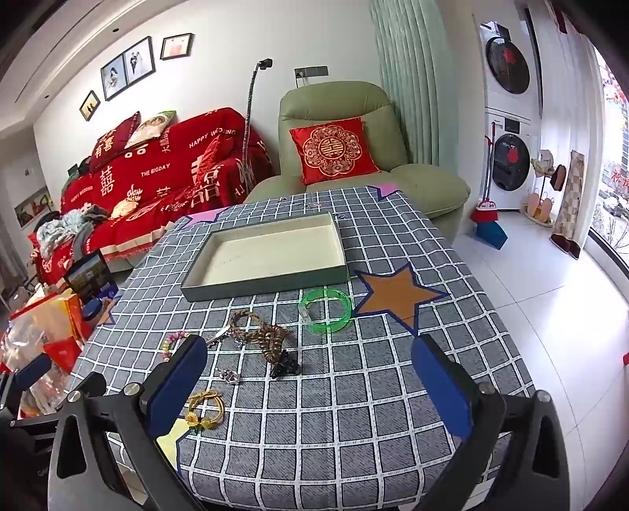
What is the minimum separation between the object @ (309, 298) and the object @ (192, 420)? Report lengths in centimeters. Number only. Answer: 15
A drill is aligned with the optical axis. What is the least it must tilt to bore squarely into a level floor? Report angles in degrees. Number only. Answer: 56
